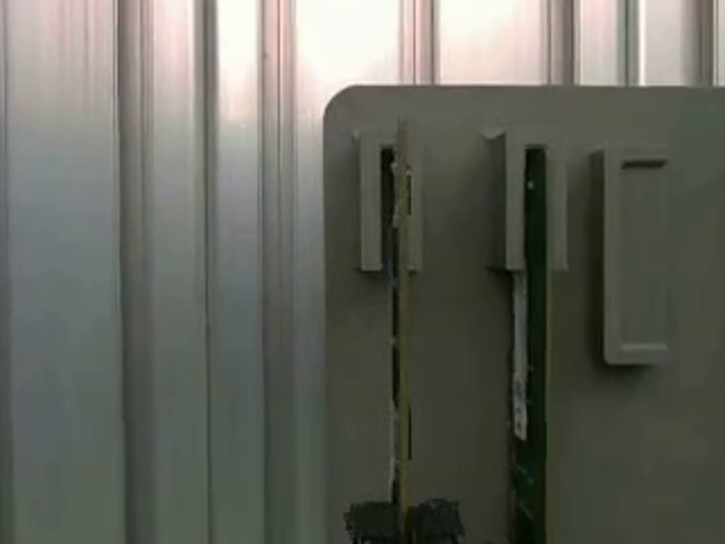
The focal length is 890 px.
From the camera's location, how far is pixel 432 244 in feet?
0.797

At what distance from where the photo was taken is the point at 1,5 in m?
0.247

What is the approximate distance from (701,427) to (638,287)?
0.045m

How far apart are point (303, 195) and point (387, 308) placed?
3.9cm

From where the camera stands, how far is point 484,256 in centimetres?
24.3

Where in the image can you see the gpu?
[403,332]

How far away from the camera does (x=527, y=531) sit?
0.761 feet

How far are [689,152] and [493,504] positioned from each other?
0.111 meters

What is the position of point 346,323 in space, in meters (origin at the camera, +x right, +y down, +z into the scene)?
(-0.004, 0.014, 0.244)

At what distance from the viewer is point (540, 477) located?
223mm

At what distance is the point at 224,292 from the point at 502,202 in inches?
3.19

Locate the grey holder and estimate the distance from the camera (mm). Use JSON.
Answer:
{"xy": [701, 445], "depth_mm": 247}

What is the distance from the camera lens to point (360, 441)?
0.805 ft

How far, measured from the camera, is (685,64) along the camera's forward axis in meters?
0.254

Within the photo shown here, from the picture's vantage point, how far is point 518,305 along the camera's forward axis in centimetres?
23.5

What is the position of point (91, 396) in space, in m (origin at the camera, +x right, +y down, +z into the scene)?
(-0.076, 0.035, 0.249)
